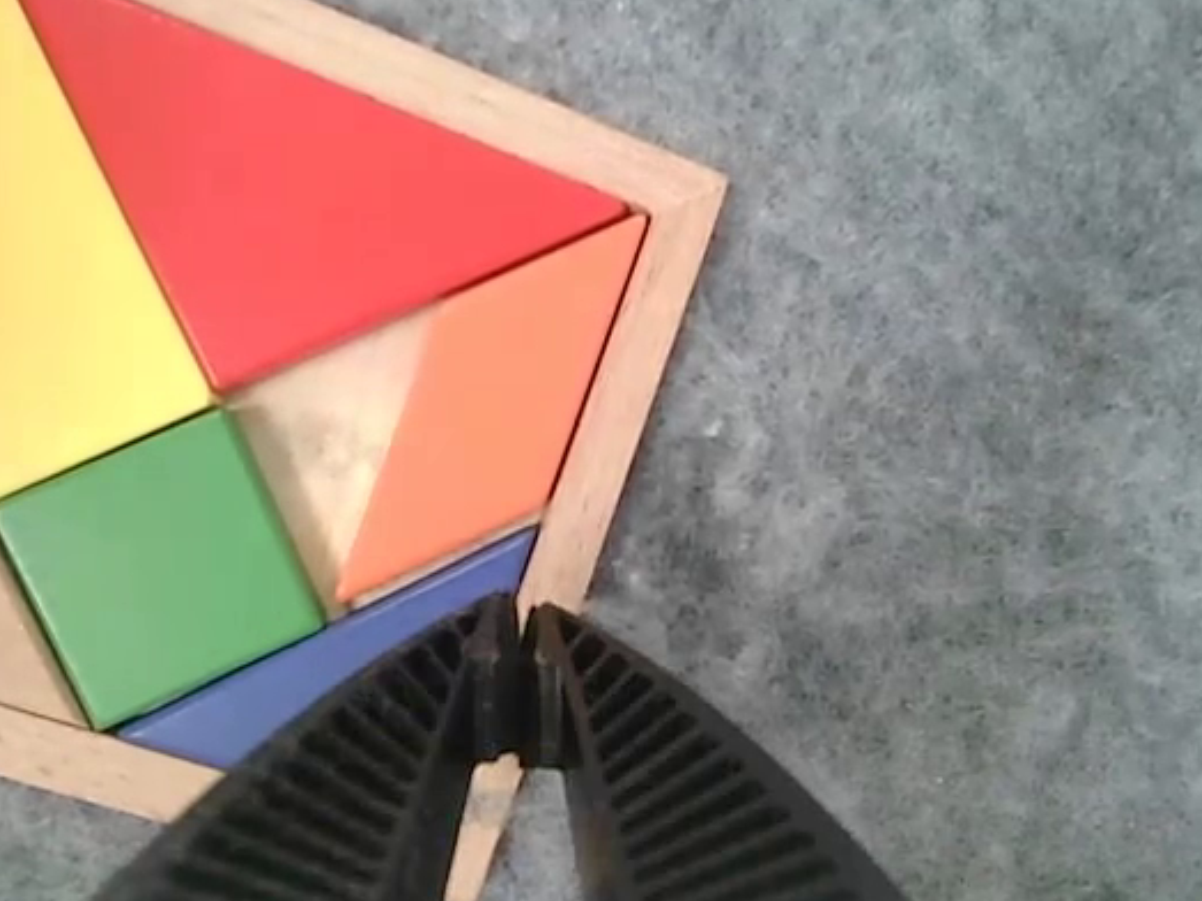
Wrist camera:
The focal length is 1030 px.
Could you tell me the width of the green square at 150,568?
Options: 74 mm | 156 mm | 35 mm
35 mm
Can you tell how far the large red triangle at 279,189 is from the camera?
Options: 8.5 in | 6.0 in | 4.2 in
6.0 in
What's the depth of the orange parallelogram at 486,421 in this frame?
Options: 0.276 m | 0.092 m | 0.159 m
0.159 m
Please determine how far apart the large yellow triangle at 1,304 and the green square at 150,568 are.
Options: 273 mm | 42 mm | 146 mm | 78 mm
42 mm
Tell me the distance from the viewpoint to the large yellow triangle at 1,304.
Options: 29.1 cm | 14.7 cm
14.7 cm
